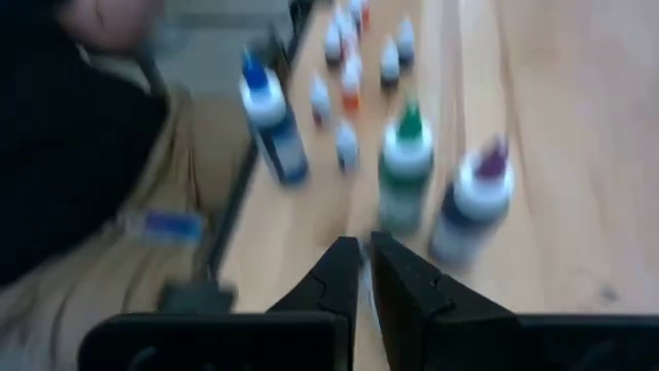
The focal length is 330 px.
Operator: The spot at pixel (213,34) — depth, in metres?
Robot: approx. 1.829 metres
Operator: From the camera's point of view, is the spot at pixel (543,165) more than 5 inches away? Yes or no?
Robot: yes
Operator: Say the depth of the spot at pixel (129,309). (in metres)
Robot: approx. 0.460 metres
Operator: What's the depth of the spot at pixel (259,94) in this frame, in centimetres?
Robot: approx. 22.0 centimetres
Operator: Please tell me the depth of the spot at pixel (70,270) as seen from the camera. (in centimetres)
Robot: approx. 49.0 centimetres
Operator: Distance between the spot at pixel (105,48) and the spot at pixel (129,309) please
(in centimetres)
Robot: approx. 48.1 centimetres
